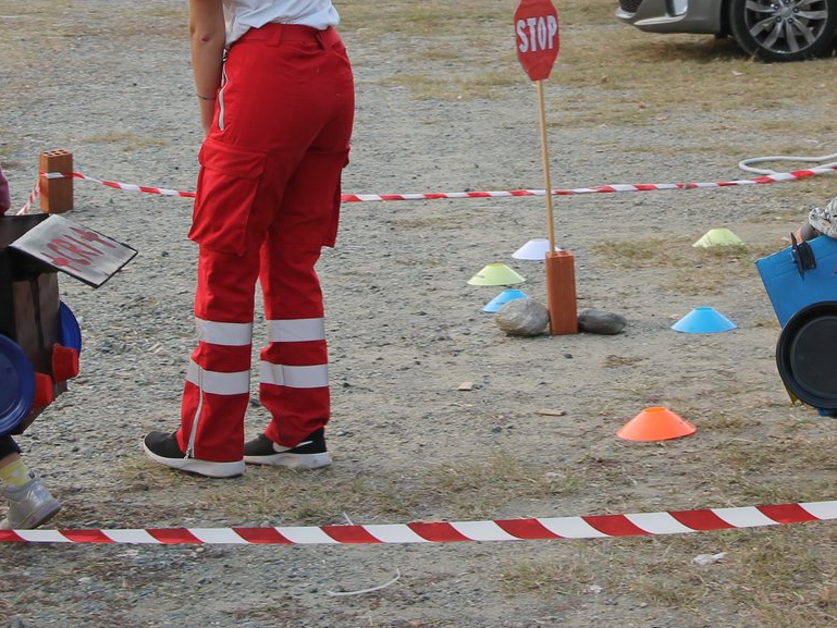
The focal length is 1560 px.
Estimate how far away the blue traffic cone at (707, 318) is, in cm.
580.1
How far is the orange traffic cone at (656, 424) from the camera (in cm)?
472.3
